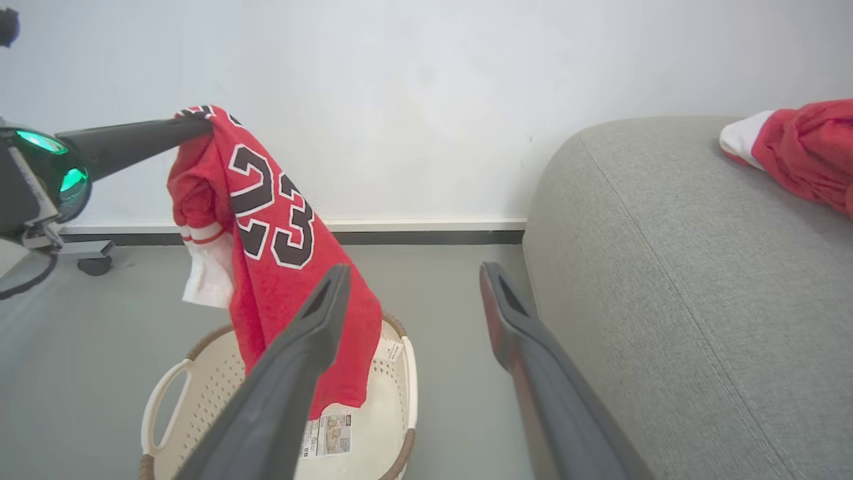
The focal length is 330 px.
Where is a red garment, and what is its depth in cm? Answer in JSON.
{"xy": [229, 182], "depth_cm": 21.1}
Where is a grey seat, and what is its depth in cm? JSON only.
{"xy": [691, 264], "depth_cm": 25.6}
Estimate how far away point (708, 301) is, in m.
0.232
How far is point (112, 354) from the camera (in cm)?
60.7
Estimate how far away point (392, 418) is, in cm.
47.9
